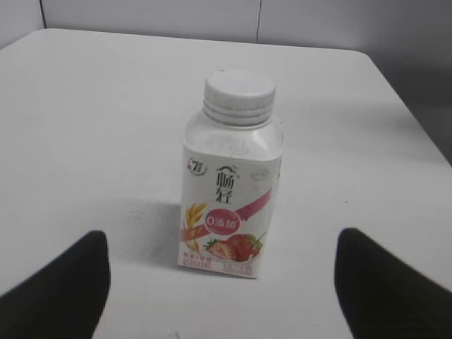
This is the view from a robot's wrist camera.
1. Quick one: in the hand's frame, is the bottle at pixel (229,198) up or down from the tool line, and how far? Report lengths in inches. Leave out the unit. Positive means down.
1.0
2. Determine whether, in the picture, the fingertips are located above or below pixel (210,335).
above
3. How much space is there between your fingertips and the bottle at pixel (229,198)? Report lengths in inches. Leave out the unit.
3.5
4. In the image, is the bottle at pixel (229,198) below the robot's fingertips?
no
